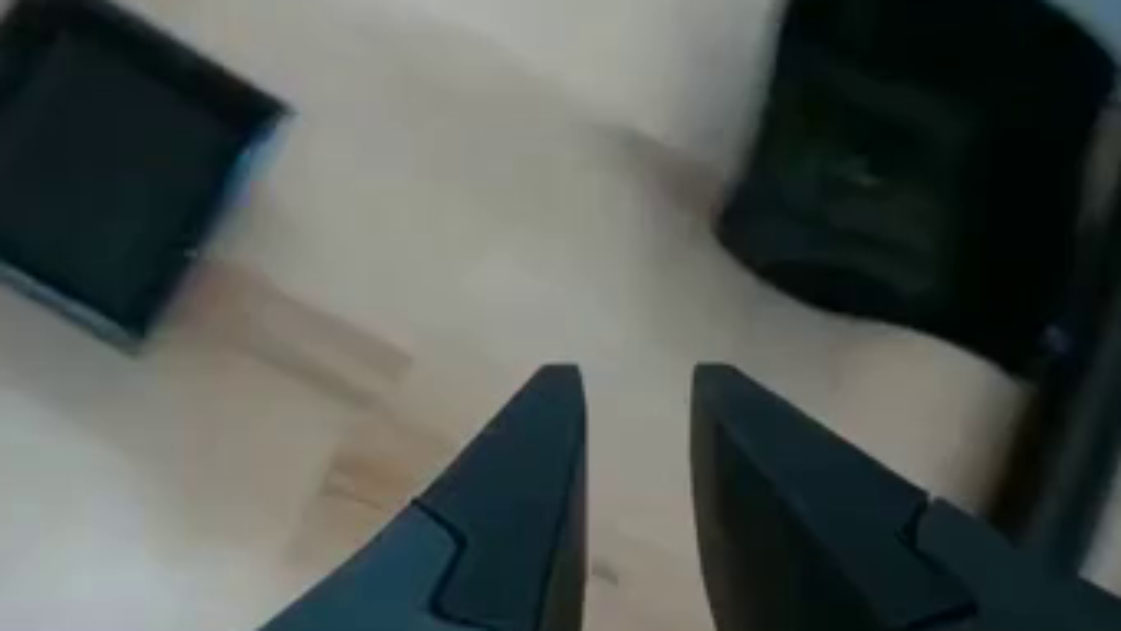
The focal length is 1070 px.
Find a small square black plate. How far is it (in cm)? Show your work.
Location: (64, 169)
Edges: (1, 278), (151, 26)
Span in pixels = sqrt((151 - 1)^2 + (278 - 26)^2) = 293 px
Physical span ≈ 6.2 cm
Distance from the camera = focal length * physical span / span in pixels = 1070 * 6.2 / 293 = 22.6 cm
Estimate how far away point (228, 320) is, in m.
0.240
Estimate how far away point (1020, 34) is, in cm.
26.2
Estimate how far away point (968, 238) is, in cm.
27.3
